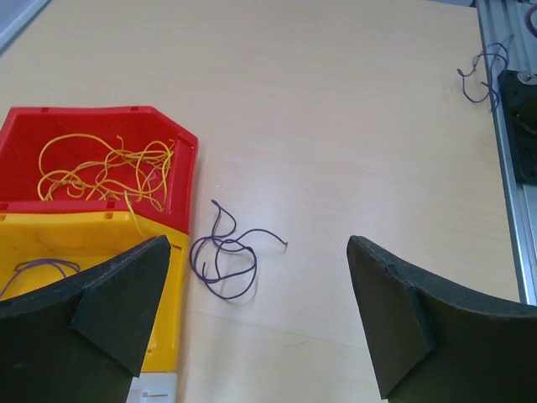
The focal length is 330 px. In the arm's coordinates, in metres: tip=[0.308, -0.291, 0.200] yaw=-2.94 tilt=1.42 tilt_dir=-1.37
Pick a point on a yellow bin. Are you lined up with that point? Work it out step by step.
Yellow bin: at (82, 238)
Spot straight below the gripper: (263, 322)
Gap right in the picture ≈ -0.161 m
Gap up in the picture ≈ 0.060 m
Picture right, in the arm's axes = (cos(yaw), sin(yaw)) = (cos(-2.94), sin(-2.94)) = (-0.980, -0.200)
Picture up, in the arm's axes = (-sin(yaw), cos(yaw)) = (0.200, -0.980)
Move = gap right * picture right + gap up * picture up = -0.161 * (-0.980, -0.200) + 0.060 * (0.200, -0.980) = (0.170, -0.027) m
Target = tip + move = (0.308, -0.291) + (0.170, -0.027) = (0.478, -0.318) m
Length of the move = sqrt(0.170^2 + (-0.027)^2) = 0.172 m
Lined up (within 0.02 m)? 0.172 >= 0.02, so no
